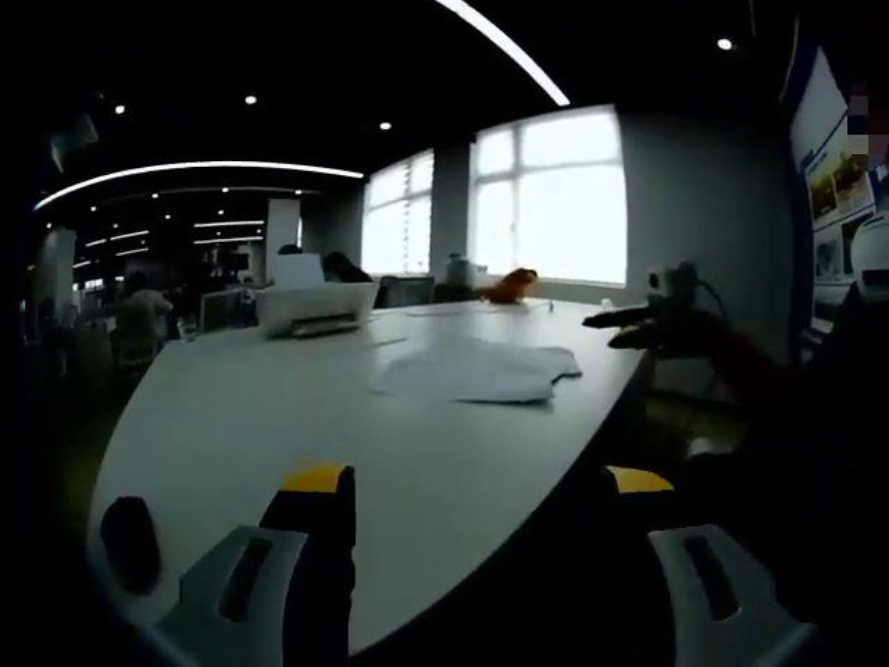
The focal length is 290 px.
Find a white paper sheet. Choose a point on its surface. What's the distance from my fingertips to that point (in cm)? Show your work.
Where the fingertips would meet: pixel (463, 446), depth ≈ 12.4 cm
White paper sheet: pixel (464, 368), depth ≈ 55.9 cm
Forward = object depth - fingertip depth = 55.9 - 12.4 = 43.5 cm
Right of the fingertips ≈ -0.7 cm
Down from the fingertips ≈ 1.7 cm
Distance = sqrt(forward^2 + right^2 + down^2) = sqrt(43.5^2 + (-0.7)^2 + 1.7^2) = 43.5 cm
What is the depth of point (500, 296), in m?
1.875
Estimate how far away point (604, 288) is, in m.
2.277
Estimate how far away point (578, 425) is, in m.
0.343
